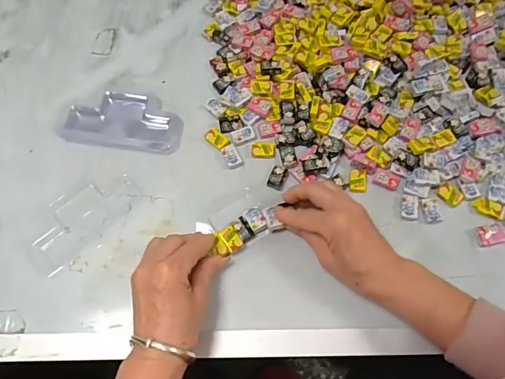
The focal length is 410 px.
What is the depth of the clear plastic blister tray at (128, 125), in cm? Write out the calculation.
Edge pixels: (67, 113), (183, 129)
Physical span ≈ 13.8 cm
Span in pixels = √((183 − 67)² + (129 − 113)²) = 117 px
Distance = focal length × physical span / span in pixels = 410 × 13.8 / 117 = 48.4 cm
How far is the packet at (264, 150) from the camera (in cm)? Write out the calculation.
Edge pixels: (251, 149), (275, 149)
Physical span ≈ 2.7 cm
Span in pixels = 275 − 251 = 24 px
Distance = focal length × physical span / span in pixels = 410 × 2.7 / 24 = 46.1 cm
